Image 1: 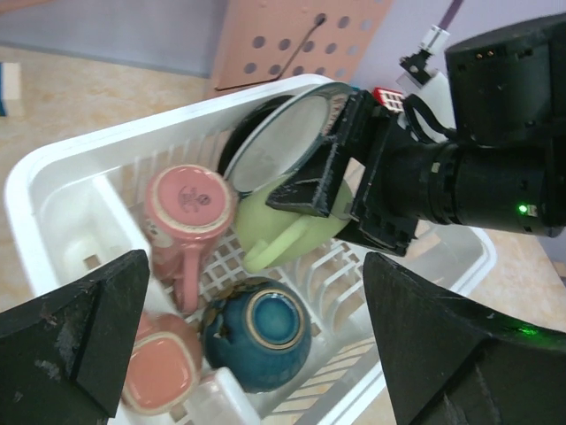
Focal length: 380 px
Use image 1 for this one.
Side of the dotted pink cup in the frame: left.
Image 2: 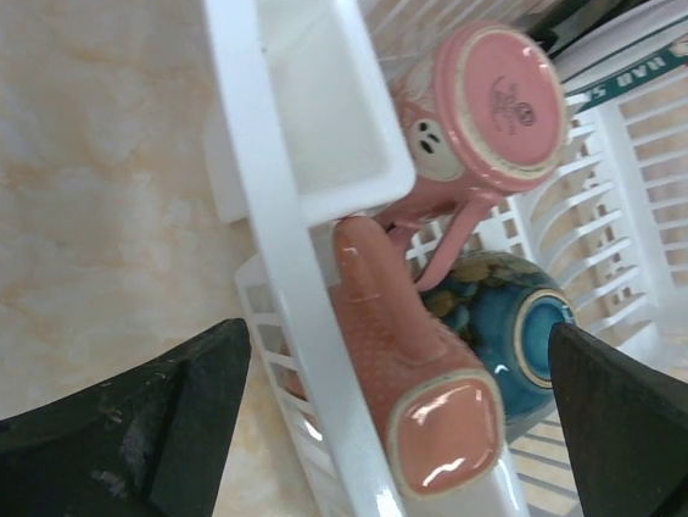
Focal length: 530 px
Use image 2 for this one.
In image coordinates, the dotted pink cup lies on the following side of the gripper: right.
